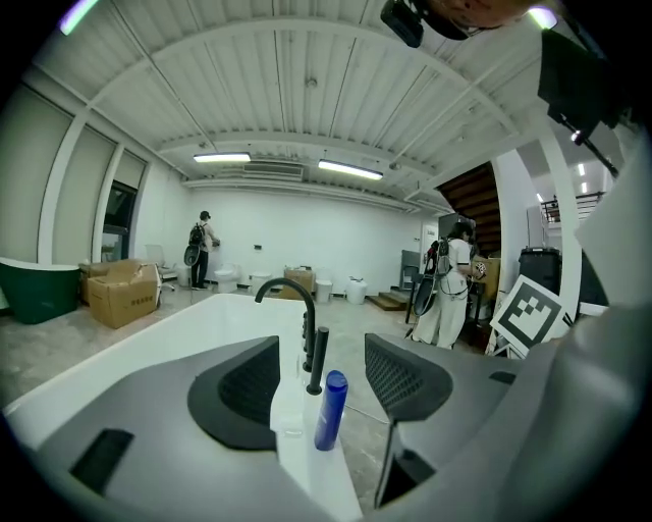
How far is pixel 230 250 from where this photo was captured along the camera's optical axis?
344.7 cm

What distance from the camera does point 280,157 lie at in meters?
2.71

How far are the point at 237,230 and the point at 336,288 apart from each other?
112.43 inches

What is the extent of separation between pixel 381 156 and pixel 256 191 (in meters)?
2.98

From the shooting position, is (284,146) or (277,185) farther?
(277,185)

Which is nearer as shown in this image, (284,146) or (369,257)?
(284,146)

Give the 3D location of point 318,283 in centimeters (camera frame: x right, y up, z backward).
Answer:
(-13.8, -45.6, -327.1)

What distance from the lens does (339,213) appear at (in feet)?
12.44

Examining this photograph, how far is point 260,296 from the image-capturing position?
455mm

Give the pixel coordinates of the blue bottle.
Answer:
(328, 411)

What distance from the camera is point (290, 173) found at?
2.90m

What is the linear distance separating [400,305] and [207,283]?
4498mm

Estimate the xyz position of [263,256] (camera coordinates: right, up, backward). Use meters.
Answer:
(-1.485, 0.154, -3.566)

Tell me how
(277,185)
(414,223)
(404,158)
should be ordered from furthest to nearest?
(414,223), (277,185), (404,158)

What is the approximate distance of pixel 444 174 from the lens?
213.6 cm

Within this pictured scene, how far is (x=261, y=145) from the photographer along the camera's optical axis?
2.34m

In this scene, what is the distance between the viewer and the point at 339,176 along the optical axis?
3.36m

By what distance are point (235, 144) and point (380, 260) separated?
13.760 ft
